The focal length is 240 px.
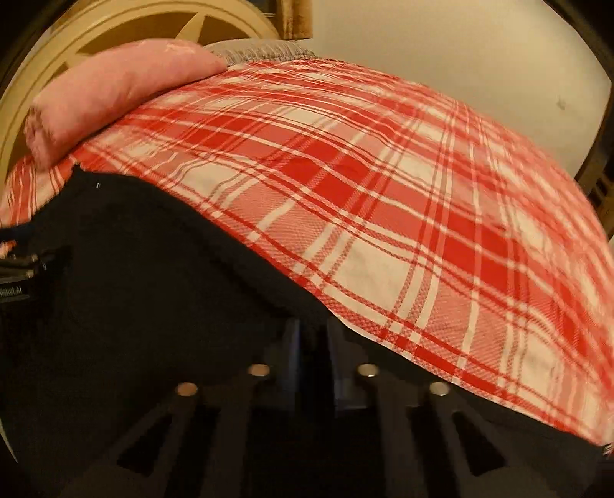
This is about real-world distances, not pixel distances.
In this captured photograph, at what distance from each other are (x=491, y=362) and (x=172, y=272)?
0.221 metres

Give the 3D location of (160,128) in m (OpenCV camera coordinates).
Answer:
(-0.232, -0.212, 0.270)

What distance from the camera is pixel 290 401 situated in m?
0.062

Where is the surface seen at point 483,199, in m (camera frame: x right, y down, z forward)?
(0.209, -0.078, 0.219)

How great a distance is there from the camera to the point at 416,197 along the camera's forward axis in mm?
204

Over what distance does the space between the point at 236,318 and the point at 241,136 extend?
0.716 feet

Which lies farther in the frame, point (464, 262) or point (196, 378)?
point (464, 262)

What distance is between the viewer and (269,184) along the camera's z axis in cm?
19.0

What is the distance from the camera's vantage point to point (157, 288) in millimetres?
126

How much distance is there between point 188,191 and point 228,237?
0.076 m

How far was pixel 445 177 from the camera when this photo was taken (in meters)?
0.235

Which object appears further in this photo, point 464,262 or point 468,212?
point 468,212

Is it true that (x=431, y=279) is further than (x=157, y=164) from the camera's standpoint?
No

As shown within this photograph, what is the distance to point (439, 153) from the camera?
0.274m

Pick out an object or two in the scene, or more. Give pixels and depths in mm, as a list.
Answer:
- pants (153, 276): 130 mm
- bedspread (383, 199): 196 mm

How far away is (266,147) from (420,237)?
0.177 metres

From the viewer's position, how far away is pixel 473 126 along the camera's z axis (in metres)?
0.425

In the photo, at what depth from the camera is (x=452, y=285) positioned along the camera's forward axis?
14.9 centimetres
